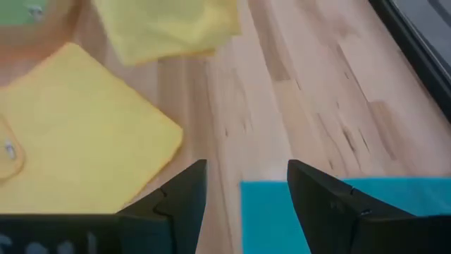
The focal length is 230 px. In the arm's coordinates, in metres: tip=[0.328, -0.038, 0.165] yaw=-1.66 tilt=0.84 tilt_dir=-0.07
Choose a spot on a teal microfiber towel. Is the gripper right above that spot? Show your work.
Teal microfiber towel: at (420, 195)
Spot straight below the gripper: (237, 215)
Error right in the image ≈ 0.218 m
Error up in the image ≈ 0.022 m
Image right, in the arm's axes = (cos(yaw), sin(yaw)) = (cos(-1.66), sin(-1.66)) = (-0.089, -0.996)
Image up, in the arm's axes = (-sin(yaw), cos(yaw)) = (0.996, -0.089)
Move = error right × image right + error up × image up = 0.218 × (-0.089, -0.996) + 0.022 × (0.996, -0.089) = (0.003, -0.219) m
Goal = tip + move = (0.328, -0.038) + (0.003, -0.219) = (0.331, -0.257) m
Distance to move = √(0.003² + (-0.219)²) = 0.219 m
Lined up (within 0.02 m)? 0.219 ≥ 0.02, so no
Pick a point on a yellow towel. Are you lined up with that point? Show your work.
Yellow towel: at (97, 140)
Spot straight below the gripper: (237, 215)
Error right in the image ≈ -0.190 m
Error up in the image ≈ 0.094 m
Image right, in the arm's axes = (cos(yaw), sin(yaw)) = (cos(-1.66), sin(-1.66)) = (-0.089, -0.996)
Image up, in the arm's axes = (-sin(yaw), cos(yaw)) = (0.996, -0.089)
Move = error right × image right + error up × image up = -0.190 × (-0.089, -0.996) + 0.094 × (0.996, -0.089) = (0.111, 0.181) m
Goal = tip + move = (0.328, -0.038) + (0.111, 0.181) = (0.439, 0.143) m
Distance to move = √(0.111² + 0.181²) = 0.212 m
Lined up (within 0.02 m)? 0.212 ≥ 0.02, so no
